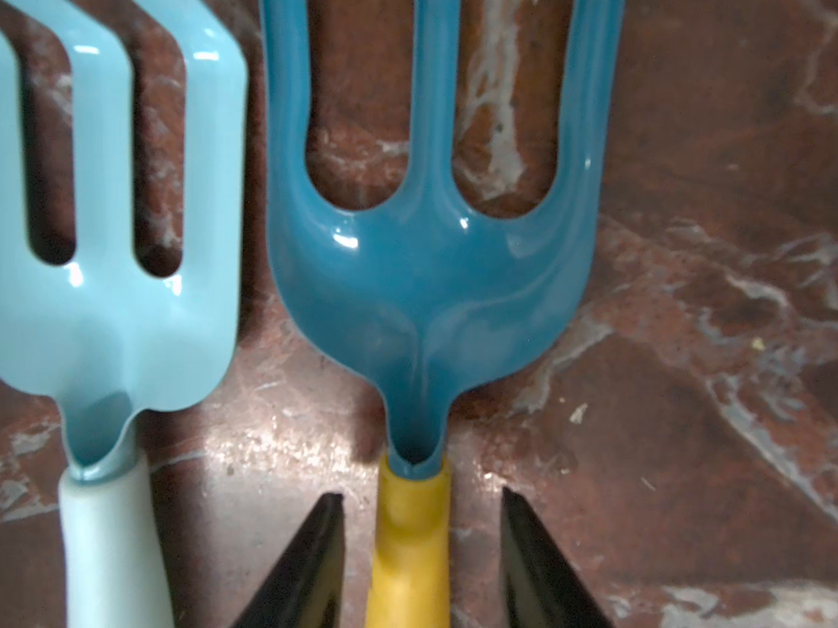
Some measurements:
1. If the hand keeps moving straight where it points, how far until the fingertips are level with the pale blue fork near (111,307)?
Approx. 2.1 cm.
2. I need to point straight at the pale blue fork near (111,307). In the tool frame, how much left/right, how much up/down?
It's 7.6 cm to the left and 4.0 cm up.
